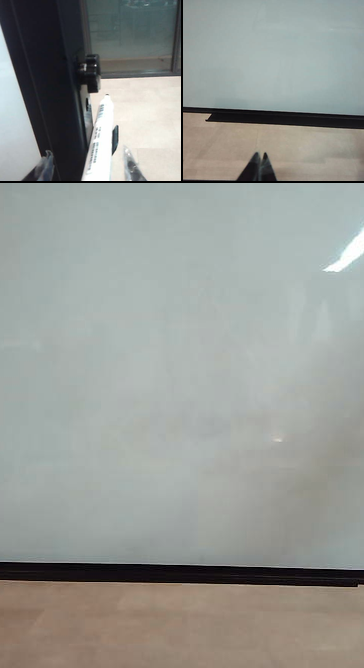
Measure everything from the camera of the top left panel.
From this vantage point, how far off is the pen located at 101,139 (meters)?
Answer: 0.113 meters
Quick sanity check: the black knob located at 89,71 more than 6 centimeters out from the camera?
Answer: yep
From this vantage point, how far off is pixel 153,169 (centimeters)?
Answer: 100.3 centimeters
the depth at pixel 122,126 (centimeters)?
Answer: 139.1 centimeters
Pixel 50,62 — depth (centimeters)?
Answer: 8.1 centimeters
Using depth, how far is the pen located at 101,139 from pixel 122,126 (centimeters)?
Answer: 132.9 centimeters
